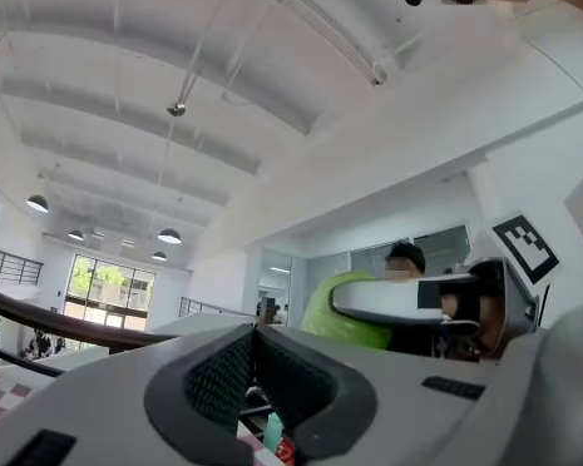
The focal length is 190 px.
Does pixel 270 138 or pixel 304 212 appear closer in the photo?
pixel 304 212

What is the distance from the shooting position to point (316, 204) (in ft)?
7.49

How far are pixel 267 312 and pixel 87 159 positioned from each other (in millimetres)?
5037

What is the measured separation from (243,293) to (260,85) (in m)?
3.51

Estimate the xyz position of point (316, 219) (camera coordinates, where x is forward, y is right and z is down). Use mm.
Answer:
(2355, 310, -162)

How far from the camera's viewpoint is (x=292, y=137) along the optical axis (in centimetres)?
293.5

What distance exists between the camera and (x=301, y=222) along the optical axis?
2423mm

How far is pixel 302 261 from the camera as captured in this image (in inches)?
193.89

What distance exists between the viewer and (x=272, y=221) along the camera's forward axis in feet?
9.61

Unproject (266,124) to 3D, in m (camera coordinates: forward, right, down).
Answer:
(2.710, -0.343, -1.698)

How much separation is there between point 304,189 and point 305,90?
1.32 metres

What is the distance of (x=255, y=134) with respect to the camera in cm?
293.8

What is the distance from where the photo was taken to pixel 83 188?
3.27 meters

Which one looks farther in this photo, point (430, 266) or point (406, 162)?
point (430, 266)

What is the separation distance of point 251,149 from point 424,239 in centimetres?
348.8

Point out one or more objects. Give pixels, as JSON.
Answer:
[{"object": "vegetable", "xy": [367, 333]}]

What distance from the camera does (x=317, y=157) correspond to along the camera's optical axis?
8.138 feet

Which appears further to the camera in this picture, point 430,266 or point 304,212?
point 430,266
